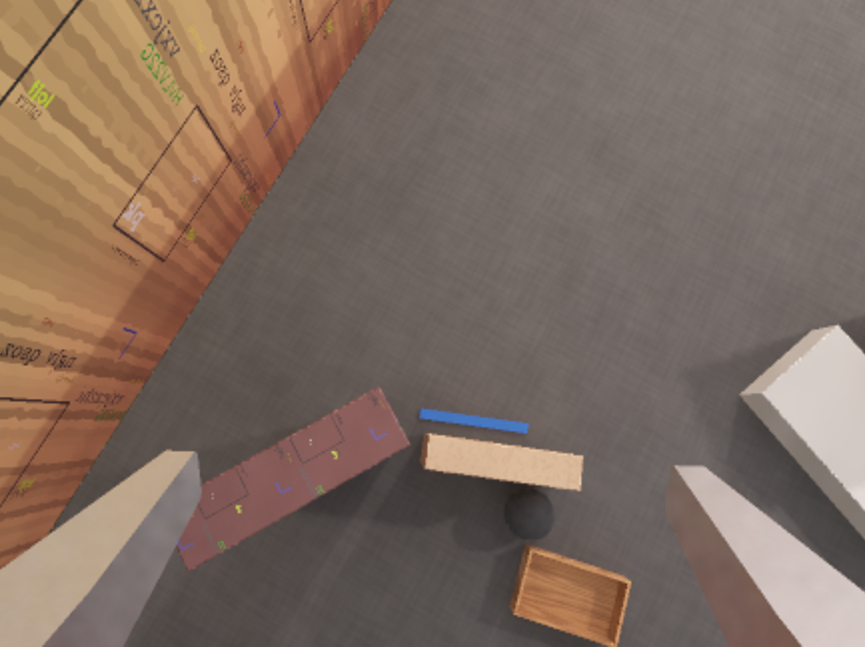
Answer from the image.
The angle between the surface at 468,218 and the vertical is 90 degrees.
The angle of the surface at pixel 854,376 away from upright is 90 degrees.
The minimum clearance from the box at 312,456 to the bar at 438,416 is 2 cm.
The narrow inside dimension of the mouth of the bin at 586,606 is 5 cm.
